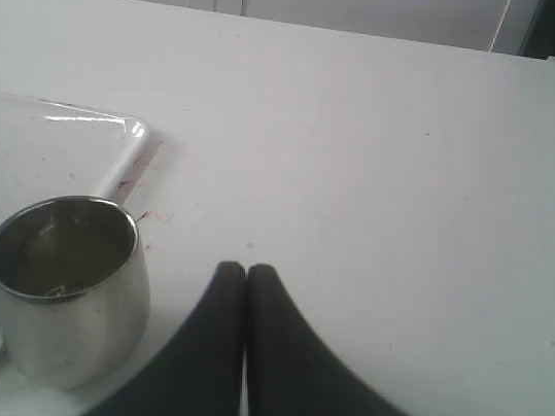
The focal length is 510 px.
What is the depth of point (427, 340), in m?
0.30
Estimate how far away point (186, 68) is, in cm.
58.6
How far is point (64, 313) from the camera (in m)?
0.23
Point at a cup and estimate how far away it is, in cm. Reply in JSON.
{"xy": [66, 274], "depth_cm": 29.0}
